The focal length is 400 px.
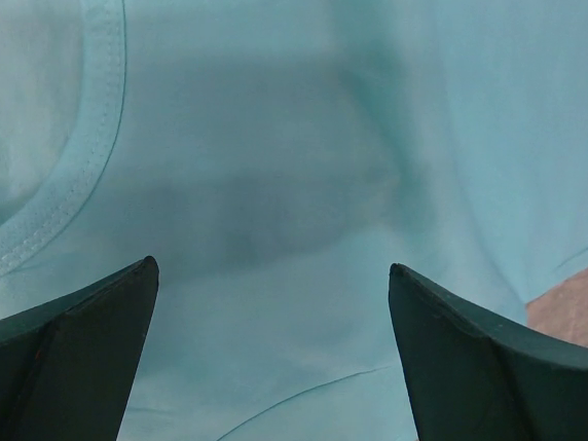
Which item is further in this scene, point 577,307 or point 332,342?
point 577,307

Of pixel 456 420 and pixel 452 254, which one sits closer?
pixel 456 420

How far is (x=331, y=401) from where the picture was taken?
0.241 meters

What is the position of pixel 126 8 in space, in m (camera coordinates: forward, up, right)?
(0.143, 0.076, -0.060)

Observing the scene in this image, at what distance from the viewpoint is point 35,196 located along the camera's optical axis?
0.483 ft

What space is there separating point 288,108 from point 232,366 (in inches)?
5.13

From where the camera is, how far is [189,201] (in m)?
0.172

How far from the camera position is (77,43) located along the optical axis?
0.140 meters

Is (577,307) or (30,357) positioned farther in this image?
(577,307)

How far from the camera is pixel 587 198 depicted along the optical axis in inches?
11.36

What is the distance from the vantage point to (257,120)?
174 millimetres

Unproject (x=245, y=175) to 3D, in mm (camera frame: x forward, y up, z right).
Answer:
(179, 20, -22)

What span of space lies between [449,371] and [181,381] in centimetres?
14.4

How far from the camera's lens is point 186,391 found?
0.198 metres

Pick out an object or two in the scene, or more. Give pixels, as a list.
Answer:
- stitched collar band [94,169]

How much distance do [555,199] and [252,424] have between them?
0.799 feet

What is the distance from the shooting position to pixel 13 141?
14.0cm

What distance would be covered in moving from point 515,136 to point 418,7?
0.102m
